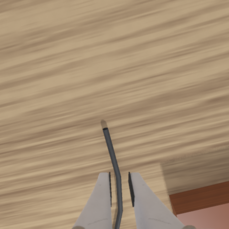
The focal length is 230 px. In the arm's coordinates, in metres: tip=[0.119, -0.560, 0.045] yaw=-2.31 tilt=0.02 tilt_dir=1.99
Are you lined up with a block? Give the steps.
Block: at (218, 205)
Spot straight below the gripper: (113, 122)
Offset right in the image ≈ 0.096 m
Offset up in the image ≈ -0.071 m
Image right, in the arm's axes = (cos(yaw), sin(yaw)) = (cos(-2.31), sin(-2.31)) = (-0.674, -0.739)
Image up, in the arm's axes = (-sin(yaw), cos(yaw)) = (0.739, -0.674)
Move = offset right × image right + offset up × image up = 0.096 × (-0.674, -0.739) + (-0.071) × (0.739, -0.674) = (-0.117, -0.023) m
New position = tip + move = (0.119, -0.560) + (-0.117, -0.023) = (0.002, -0.583) m
Distance to move = √((-0.117)² + (-0.023)²) = 0.119 m
Lined up (within 0.02 m)? 0.119 ≥ 0.02, so no
